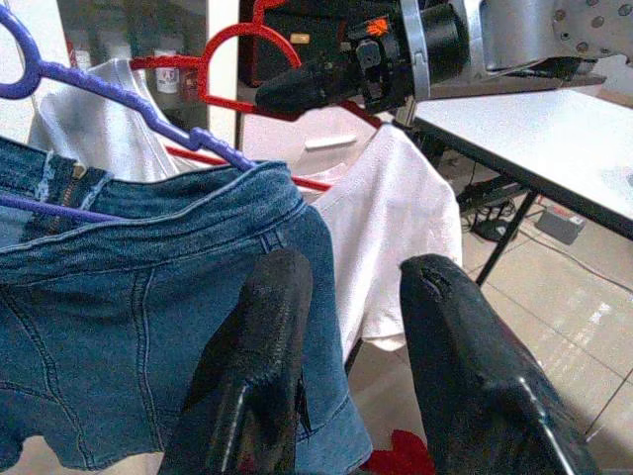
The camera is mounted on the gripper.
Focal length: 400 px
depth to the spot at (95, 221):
23.2 cm
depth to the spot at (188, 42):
77.4 cm
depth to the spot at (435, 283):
7.9 cm
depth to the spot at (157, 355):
25.9 cm
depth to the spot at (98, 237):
20.5 cm
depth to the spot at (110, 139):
31.2 cm
